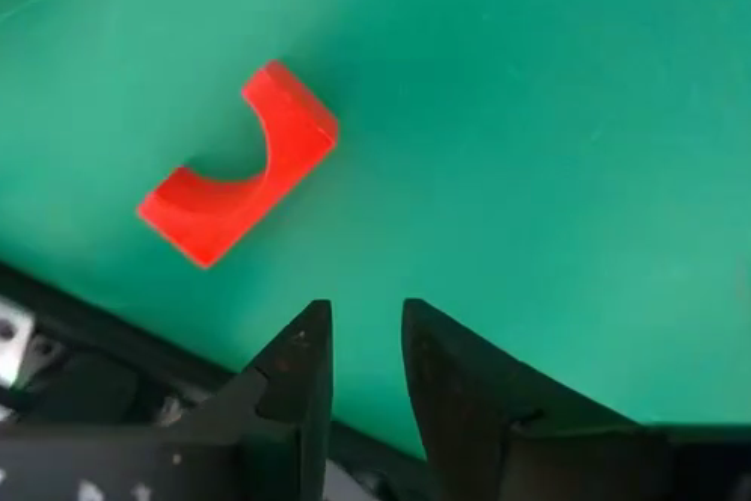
<question>How far past the fingertips, in the pointing direction, is the orange-red arch-shaped block? Roughly is fine. Answer in a sentence.</question>
<answer>I'd say 48 mm.</answer>
<question>Which side would I find the orange-red arch-shaped block on relative to my fingers, left or right? Tell me briefly.</question>
<answer>The orange-red arch-shaped block? left.</answer>
<question>wrist camera vertical offset from the gripper's centerline to the orange-red arch-shaped block
Roughly is fine. Tell me briefly.</question>
<answer>Estimate: 12 mm up.</answer>
